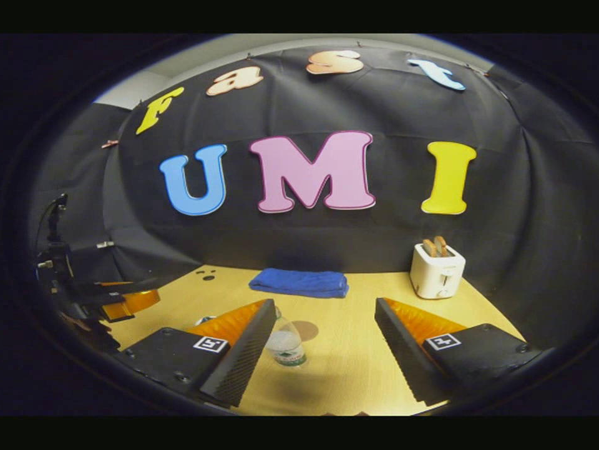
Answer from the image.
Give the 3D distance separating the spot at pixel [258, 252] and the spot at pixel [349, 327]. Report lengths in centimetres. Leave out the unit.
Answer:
44.4
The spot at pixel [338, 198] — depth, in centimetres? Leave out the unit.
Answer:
55.1
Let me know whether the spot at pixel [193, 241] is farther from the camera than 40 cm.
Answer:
yes
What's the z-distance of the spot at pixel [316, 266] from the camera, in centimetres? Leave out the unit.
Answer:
67.8
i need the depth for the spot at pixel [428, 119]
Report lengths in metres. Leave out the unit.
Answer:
0.364
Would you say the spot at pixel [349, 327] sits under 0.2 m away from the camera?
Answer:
no
